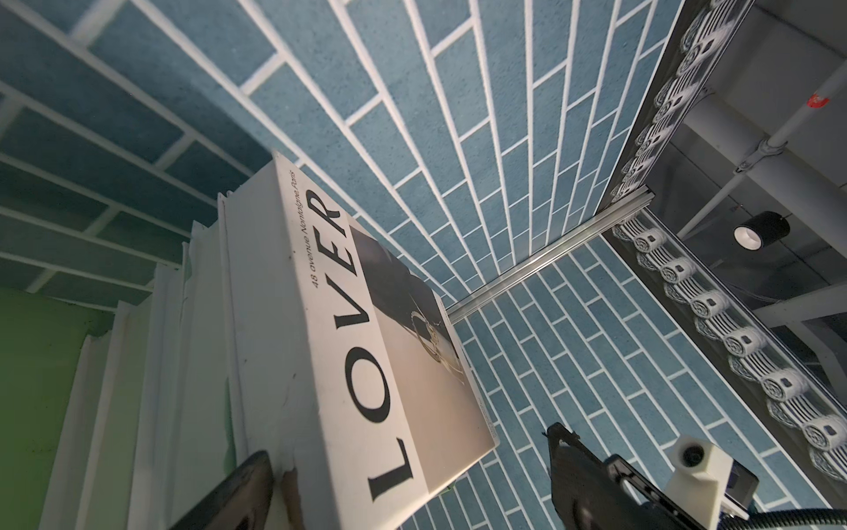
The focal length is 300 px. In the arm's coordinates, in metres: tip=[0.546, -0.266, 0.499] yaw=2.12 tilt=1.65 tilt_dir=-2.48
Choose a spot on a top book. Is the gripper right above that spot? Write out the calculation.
Top book: pixel (363, 411)
Where the gripper would land: (370, 484)
Offset right in the image: about -0.011 m
Offset up in the image: about 0.021 m
Image right, in the arm's axes = (cos(yaw), sin(yaw)) = (cos(2.12), sin(2.12)) = (-0.522, 0.853)
Image up, in the arm's axes = (-sin(yaw), cos(yaw)) = (-0.853, -0.522)
Move = offset right * image right + offset up * image up = -0.011 * (-0.522, 0.853) + 0.021 * (-0.853, -0.522) = (-0.012, -0.020) m
Target = tip + move = (0.546, -0.266) + (-0.012, -0.020) = (0.534, -0.286) m
Distance to move = sqrt((-0.012)^2 + (-0.020)^2) = 0.023 m
Lined up (within 0.02 m)? 0.023 >= 0.02, so no
